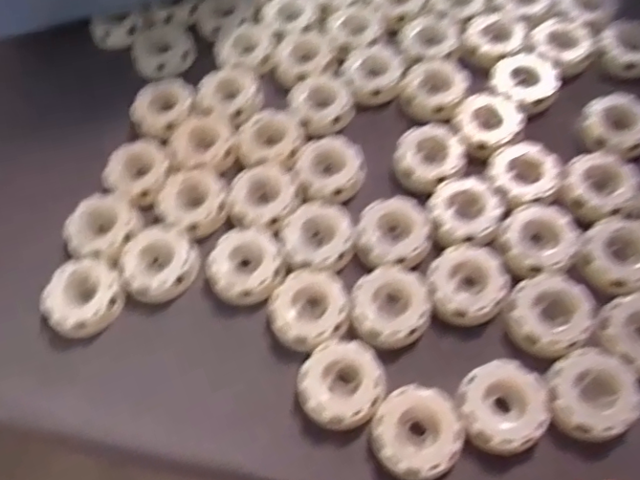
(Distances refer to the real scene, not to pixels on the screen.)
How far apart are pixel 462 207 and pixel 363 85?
173 mm

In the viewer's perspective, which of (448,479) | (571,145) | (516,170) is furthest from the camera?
(571,145)

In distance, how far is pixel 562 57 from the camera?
0.608m

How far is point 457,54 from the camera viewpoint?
647 mm

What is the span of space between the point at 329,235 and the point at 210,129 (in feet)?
0.559

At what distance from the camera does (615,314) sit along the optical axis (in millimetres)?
483

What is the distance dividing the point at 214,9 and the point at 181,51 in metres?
0.080

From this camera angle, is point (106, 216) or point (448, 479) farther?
point (106, 216)

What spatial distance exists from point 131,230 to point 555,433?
0.403m

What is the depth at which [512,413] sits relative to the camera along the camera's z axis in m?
0.445

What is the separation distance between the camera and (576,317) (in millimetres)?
478

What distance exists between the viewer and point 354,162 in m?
0.556

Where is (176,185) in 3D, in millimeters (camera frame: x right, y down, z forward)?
(-137, -52, 552)

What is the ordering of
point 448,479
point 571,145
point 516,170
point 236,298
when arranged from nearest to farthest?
point 448,479, point 236,298, point 516,170, point 571,145

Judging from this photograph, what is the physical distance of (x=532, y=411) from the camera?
0.443 metres

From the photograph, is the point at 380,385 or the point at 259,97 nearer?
the point at 380,385

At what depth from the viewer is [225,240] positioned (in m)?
0.518

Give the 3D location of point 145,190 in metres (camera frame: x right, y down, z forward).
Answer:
(-0.170, -0.048, 0.564)

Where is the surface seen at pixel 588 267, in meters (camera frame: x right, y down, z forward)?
(0.235, 0.024, 0.505)

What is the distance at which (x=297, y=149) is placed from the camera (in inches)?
22.60

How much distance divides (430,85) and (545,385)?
0.325 m

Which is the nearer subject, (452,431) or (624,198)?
(452,431)

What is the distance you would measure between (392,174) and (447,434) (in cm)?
25.3
